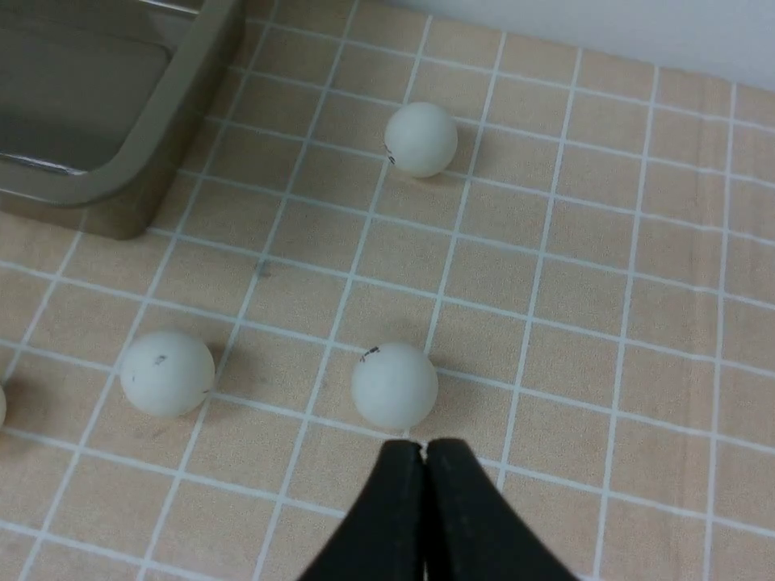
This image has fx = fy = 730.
How far away does the white table tennis ball located at x=421, y=126 sit from the point where this was shot? Tell me briefly.

385 mm from the camera.

What width must the gripper clear to close on the white table tennis ball located at x=421, y=126? Tell me briefly.

Approximately 39 mm.

